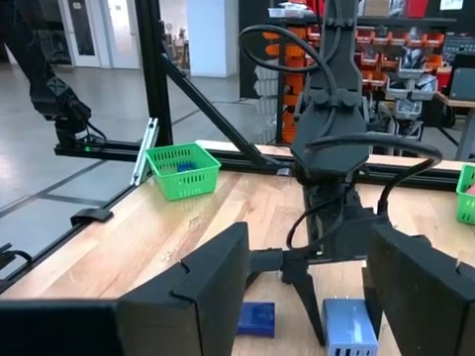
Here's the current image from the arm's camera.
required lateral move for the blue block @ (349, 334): right
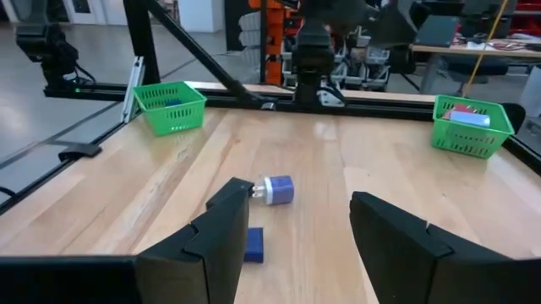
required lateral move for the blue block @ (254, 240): left
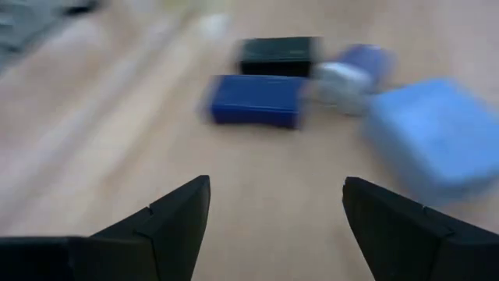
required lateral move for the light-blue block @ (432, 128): right
